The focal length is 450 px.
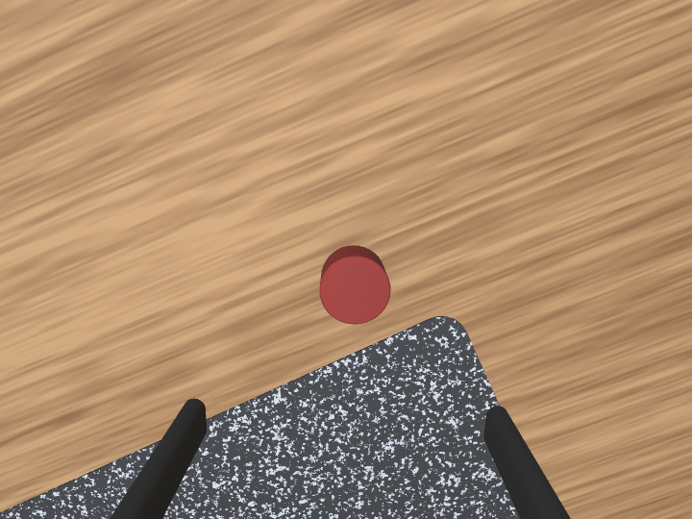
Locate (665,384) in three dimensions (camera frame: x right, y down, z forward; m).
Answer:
(0.161, 0.063, 0.224)

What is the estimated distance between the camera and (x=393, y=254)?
0.21 meters

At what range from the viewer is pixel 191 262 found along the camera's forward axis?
8.06 inches

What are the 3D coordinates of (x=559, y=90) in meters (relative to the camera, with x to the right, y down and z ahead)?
(0.091, -0.072, 0.190)

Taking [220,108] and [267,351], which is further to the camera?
[267,351]

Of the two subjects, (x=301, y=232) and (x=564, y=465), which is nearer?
(x=301, y=232)

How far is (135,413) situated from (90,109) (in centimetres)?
14.4

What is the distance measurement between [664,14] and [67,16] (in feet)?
0.80

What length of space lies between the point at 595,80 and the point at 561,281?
0.09 m

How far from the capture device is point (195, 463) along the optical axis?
0.23 meters

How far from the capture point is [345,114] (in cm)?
19.1

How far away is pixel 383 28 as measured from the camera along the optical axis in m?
0.18

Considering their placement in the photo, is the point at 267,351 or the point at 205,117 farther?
the point at 267,351

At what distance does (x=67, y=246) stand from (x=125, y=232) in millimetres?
27

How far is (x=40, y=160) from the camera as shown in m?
0.19

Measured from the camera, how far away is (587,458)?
0.765 ft

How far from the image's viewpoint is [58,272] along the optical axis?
0.20 metres
